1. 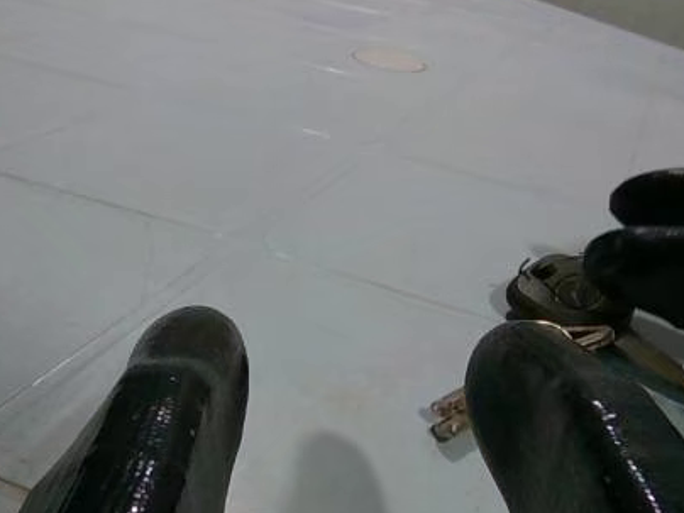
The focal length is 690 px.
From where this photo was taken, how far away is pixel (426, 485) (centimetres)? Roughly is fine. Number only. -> 15
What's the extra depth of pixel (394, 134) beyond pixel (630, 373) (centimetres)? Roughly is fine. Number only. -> 15
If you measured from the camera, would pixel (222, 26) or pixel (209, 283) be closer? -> pixel (209, 283)
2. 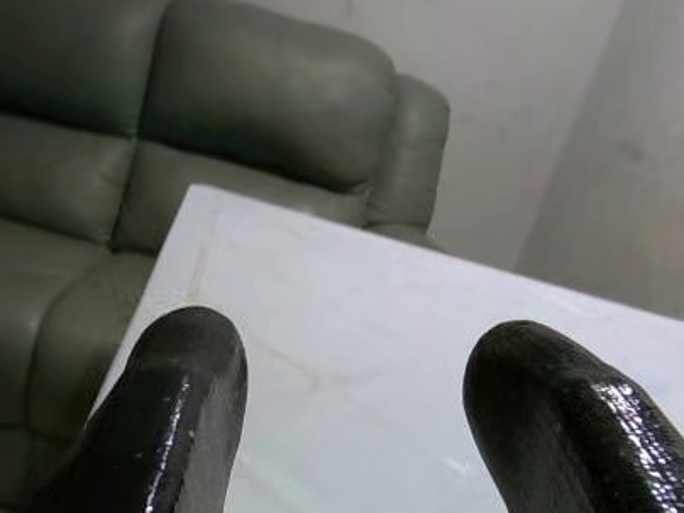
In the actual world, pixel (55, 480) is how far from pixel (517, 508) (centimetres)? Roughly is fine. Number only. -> 6
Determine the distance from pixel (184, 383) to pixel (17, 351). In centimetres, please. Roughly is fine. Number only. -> 93
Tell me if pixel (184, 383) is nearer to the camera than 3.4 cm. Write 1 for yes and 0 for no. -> 0
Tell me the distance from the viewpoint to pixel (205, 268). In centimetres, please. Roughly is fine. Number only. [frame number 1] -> 21
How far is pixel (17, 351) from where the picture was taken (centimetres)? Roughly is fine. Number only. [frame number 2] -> 89
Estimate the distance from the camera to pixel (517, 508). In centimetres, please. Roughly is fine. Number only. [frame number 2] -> 9
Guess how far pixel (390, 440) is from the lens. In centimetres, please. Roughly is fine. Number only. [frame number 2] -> 40
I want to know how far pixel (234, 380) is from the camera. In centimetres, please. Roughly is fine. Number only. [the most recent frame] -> 10
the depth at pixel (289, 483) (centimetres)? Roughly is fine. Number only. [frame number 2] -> 33
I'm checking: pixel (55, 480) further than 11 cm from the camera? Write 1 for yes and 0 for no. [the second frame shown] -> 0
